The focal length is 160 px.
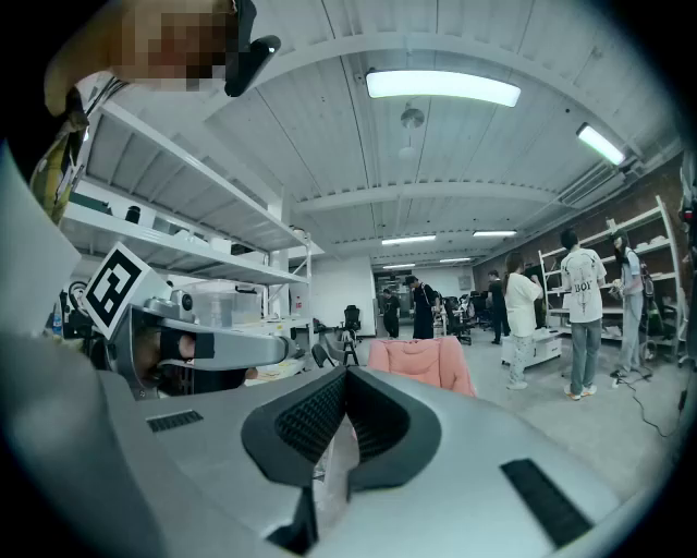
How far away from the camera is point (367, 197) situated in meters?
2.322

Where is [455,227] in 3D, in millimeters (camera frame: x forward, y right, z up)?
(3656, 2754, 1469)

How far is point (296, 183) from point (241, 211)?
1473 mm

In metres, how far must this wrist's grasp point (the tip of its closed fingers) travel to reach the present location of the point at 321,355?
1.505

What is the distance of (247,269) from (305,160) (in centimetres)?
163.2

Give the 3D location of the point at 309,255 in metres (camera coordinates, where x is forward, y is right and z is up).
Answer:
(1.819, -0.437, 0.327)

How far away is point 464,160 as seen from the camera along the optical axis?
1.638m

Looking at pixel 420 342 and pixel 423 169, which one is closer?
pixel 420 342

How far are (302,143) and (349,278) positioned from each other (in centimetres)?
409.8

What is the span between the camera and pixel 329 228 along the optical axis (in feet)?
11.851

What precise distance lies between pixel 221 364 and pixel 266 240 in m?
1.733

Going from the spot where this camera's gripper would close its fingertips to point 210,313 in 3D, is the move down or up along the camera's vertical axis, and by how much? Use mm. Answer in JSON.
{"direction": "down", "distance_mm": 118}

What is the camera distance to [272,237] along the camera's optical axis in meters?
1.504

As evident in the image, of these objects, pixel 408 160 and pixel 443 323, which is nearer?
pixel 408 160

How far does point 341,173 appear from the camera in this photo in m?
2.026

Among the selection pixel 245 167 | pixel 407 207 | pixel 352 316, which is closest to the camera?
pixel 245 167

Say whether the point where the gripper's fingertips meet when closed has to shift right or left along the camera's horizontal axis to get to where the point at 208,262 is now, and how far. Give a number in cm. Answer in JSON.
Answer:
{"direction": "left", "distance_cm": 78.4}

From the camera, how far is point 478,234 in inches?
122.57

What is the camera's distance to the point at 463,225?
350.6 centimetres

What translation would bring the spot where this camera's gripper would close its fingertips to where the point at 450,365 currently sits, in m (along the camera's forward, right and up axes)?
(0.778, 0.654, -0.463)

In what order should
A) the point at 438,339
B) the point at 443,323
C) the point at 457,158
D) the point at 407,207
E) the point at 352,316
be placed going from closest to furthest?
the point at 438,339 < the point at 457,158 < the point at 407,207 < the point at 443,323 < the point at 352,316

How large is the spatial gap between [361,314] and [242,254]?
4392 mm

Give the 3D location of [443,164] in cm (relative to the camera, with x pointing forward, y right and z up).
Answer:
(176.0, 130.1, 164.3)

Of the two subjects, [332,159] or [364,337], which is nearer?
[332,159]

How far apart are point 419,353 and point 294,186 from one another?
2618mm

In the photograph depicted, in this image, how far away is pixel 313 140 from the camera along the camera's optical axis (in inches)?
56.91

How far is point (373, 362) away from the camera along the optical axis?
3.431 ft
